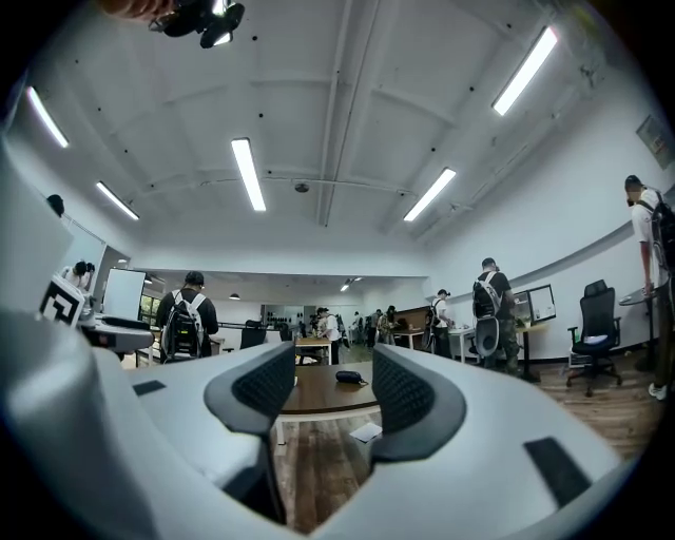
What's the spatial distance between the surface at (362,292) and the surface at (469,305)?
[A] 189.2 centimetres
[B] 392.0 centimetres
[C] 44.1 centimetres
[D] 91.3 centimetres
B
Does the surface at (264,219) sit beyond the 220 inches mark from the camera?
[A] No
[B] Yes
A
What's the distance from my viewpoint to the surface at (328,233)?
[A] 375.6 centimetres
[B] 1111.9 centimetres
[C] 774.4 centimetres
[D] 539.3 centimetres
A
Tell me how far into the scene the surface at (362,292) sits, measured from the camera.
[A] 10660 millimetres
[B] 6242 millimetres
B
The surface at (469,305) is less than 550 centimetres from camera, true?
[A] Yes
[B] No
A
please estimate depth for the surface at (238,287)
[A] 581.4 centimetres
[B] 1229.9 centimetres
A
